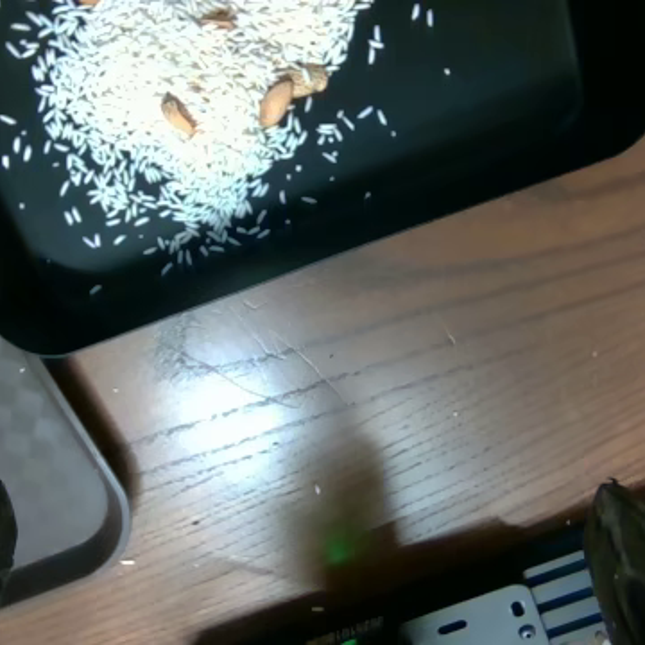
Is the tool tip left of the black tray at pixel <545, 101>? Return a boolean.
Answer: True
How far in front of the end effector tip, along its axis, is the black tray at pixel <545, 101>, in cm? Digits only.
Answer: 19.2
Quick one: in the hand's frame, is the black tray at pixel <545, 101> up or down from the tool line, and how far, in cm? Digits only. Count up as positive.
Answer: 5.4
